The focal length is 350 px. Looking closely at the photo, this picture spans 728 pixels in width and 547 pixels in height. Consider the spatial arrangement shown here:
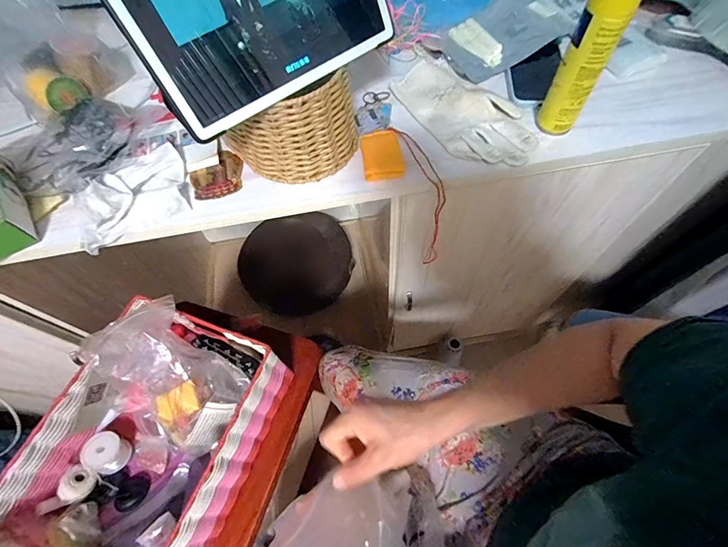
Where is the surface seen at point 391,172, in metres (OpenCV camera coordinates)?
(0.033, -0.123, 0.427)

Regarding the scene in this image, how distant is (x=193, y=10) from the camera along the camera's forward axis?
0.915 ft

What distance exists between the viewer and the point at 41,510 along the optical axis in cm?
49.1

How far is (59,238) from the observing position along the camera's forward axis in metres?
0.409

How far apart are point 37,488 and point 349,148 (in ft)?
2.133

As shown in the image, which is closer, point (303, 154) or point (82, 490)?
point (303, 154)

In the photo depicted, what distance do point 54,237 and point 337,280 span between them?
2.710ft

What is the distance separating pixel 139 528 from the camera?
1.651 feet

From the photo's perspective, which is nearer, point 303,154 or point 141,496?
point 303,154

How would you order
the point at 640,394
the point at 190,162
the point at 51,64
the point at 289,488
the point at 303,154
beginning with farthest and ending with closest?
the point at 289,488 → the point at 51,64 → the point at 190,162 → the point at 303,154 → the point at 640,394

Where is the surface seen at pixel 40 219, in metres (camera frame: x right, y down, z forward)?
(-0.397, -0.066, 0.431)

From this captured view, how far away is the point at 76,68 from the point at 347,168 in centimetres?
44.3

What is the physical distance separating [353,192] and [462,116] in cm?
18.5

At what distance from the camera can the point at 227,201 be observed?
43.4cm

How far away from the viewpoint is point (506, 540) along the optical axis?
411 millimetres

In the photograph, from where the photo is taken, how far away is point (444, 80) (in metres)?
0.498

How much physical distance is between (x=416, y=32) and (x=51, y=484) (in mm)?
895

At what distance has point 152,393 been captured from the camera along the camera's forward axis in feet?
1.751

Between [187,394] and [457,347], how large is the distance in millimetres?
679

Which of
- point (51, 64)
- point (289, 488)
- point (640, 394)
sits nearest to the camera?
point (640, 394)

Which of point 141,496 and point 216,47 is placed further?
point 141,496

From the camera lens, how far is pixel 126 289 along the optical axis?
0.815 meters

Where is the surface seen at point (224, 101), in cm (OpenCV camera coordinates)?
(-12.5, -15.4, 31.4)
